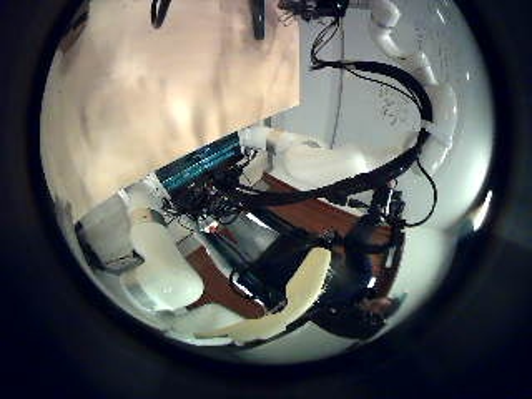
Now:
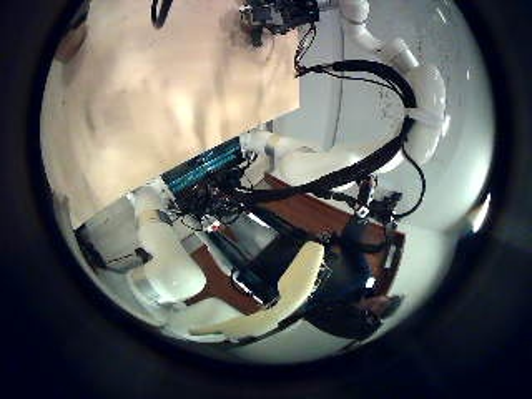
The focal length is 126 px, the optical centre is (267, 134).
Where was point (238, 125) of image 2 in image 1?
[237, 119]
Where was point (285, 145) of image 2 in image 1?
[286, 141]
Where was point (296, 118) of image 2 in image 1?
[296, 113]
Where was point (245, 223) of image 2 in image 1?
[243, 223]
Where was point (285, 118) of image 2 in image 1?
[284, 115]
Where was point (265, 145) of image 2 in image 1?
[265, 141]
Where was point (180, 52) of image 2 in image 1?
[178, 41]
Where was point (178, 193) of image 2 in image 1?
[174, 192]
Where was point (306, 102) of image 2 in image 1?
[306, 99]
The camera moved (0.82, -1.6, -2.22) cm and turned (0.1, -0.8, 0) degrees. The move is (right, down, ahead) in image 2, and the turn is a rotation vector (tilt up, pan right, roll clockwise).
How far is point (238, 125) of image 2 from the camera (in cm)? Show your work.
Same point in image 1: (237, 119)
Lens distortion: small
Without the rotation = (237, 119) rotated by (-0.1, 0.8, 0) degrees = (239, 119)
Parallax in y = 119 - 125 = -6 px, too small to triangulate
Depth by eye ≈ 43.6 cm
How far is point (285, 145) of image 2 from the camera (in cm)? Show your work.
Same point in image 1: (286, 141)
Lens distortion: small
Without the rotation = (286, 141) rotated by (-0.1, 0.8, 0) degrees = (288, 141)
Parallax in y = 141 - 145 = -4 px, too small to triangulate
Depth by eye ≈ 40.1 cm
